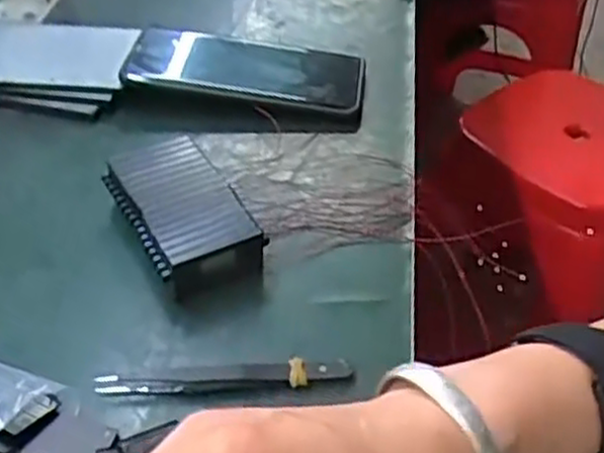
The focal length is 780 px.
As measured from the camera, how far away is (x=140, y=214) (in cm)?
41.6

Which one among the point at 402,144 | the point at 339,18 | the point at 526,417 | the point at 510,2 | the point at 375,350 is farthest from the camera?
the point at 510,2

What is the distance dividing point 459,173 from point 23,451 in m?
0.730

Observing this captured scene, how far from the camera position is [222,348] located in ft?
1.243

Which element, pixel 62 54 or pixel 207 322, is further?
pixel 62 54

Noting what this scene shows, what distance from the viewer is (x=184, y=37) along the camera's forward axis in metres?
0.553

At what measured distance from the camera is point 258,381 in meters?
0.357

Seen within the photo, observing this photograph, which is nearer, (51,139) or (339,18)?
(51,139)

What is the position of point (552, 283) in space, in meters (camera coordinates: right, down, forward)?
(0.339, 0.077, 1.049)

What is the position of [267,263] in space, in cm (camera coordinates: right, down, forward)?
(-1.9, 2.0, 42.2)

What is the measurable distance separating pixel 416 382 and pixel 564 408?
5.5cm

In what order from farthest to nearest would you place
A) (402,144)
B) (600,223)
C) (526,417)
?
(600,223)
(402,144)
(526,417)

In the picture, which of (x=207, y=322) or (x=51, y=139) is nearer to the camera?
(x=207, y=322)

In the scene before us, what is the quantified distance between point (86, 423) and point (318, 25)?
396 mm

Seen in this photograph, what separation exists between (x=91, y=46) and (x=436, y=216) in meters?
0.535

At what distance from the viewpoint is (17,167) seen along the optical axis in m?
0.483

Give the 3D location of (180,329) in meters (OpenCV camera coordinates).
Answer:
(-0.061, 0.052, 0.391)

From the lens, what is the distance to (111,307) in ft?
1.317

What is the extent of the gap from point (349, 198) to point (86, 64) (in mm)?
217

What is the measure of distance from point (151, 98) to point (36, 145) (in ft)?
0.266

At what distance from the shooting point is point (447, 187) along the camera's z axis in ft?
3.160

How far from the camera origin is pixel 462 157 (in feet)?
3.247

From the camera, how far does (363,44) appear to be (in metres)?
0.590
